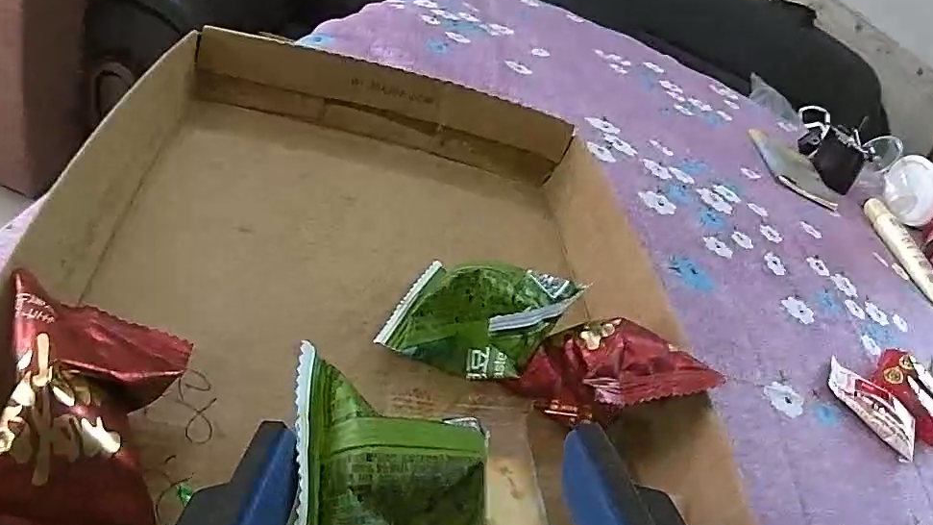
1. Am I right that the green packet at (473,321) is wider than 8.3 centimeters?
No.
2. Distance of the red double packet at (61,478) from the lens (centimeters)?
About 10.5 centimeters.
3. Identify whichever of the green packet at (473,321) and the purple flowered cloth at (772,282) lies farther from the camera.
The purple flowered cloth.
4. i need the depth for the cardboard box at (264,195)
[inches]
About 9.1 inches.
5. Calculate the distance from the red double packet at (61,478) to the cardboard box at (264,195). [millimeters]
About 150 millimeters.
